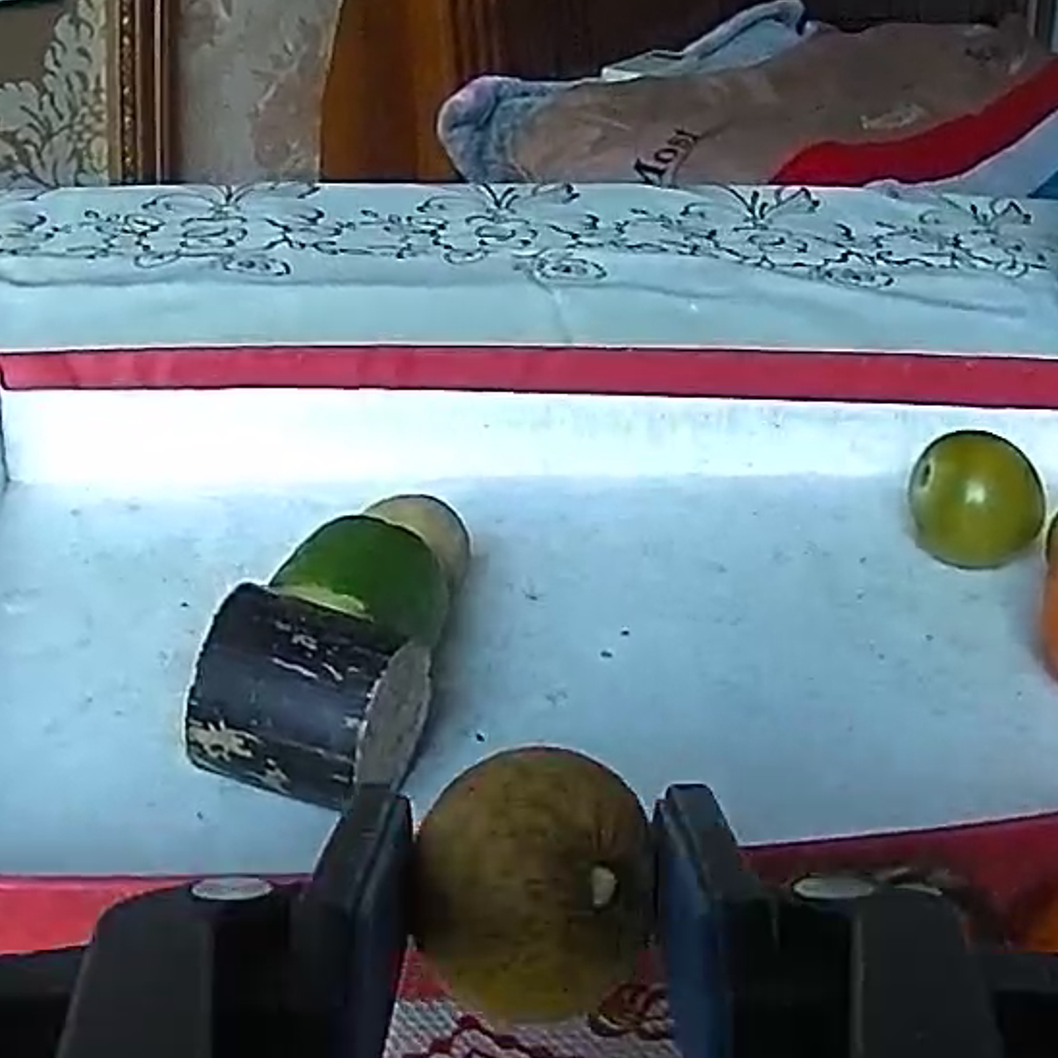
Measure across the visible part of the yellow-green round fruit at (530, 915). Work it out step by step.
Physical size: about 2.8 cm
Edge pixels: (530, 748), (530, 1022)
Apparent size = 1022 - 748 = 274 px
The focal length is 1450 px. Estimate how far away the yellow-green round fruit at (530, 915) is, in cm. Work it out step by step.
Depth = focal length * physical size / apparent size = 1450 * 2.8 / 274 = 14.8 cm
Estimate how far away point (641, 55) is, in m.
1.500
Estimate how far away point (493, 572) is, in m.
0.330
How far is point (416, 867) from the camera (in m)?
0.140
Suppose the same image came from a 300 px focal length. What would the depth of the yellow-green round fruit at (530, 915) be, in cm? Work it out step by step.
Depth = focal length * physical size / apparent size = 300 * 2.8 / 274 = 3.1 cm
